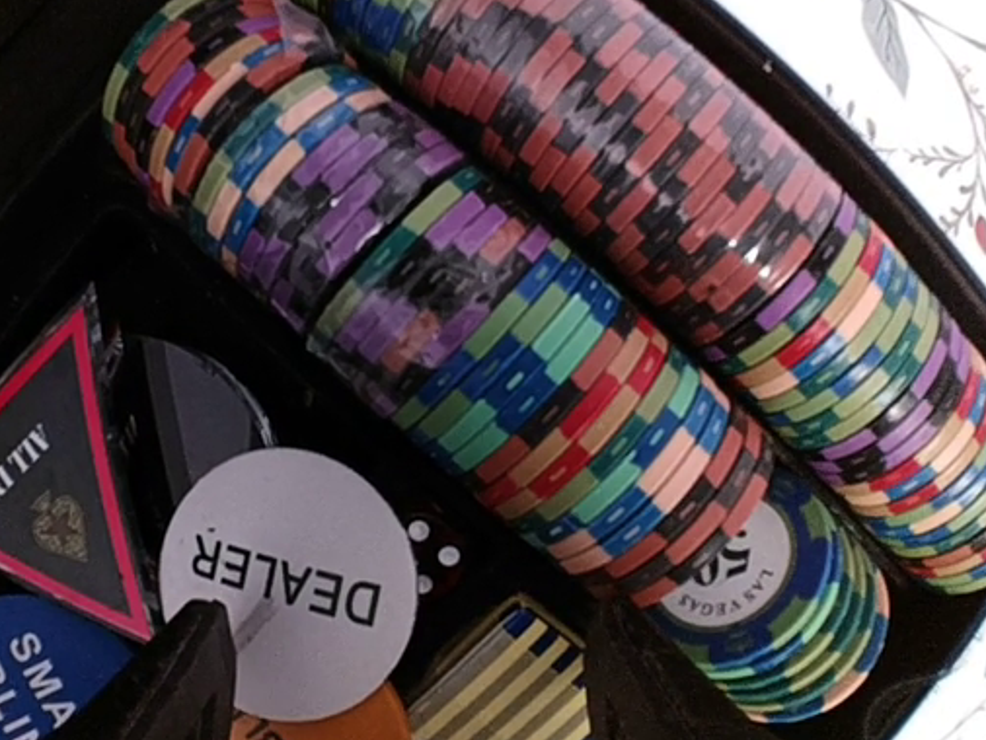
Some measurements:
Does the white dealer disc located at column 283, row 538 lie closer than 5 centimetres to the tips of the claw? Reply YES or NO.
YES
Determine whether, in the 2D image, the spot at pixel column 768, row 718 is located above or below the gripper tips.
below
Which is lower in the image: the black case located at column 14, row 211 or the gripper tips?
the gripper tips
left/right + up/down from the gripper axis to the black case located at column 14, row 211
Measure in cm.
left 6.7, up 5.9
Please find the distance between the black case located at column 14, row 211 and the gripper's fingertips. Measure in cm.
9.4
